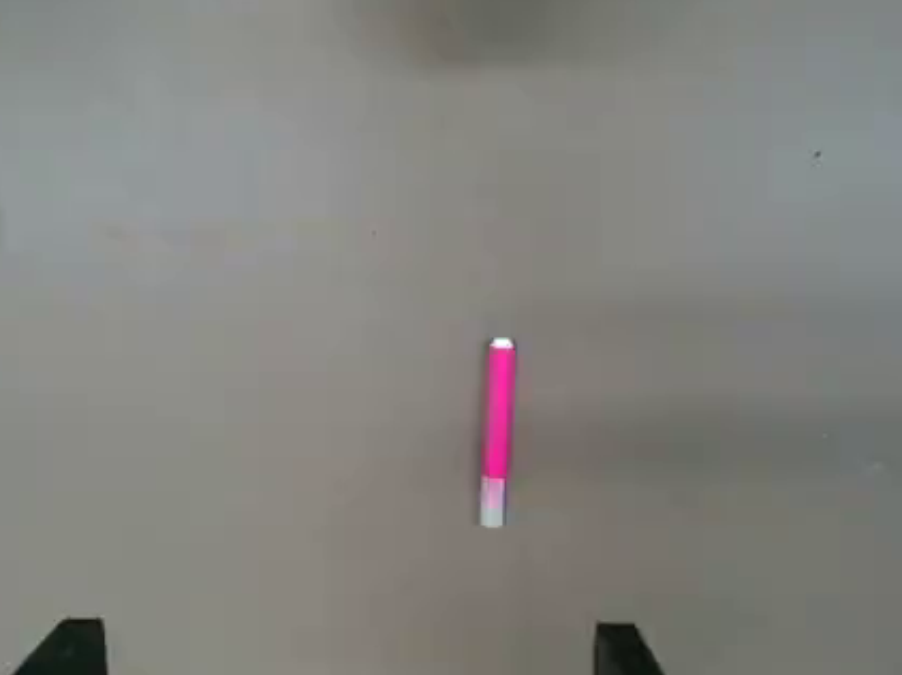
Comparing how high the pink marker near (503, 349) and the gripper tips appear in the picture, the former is higher.
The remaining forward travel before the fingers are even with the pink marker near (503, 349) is 41.4cm.
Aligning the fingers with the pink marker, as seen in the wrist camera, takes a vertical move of 1.0cm up.
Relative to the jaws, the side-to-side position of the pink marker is 7.2cm right.
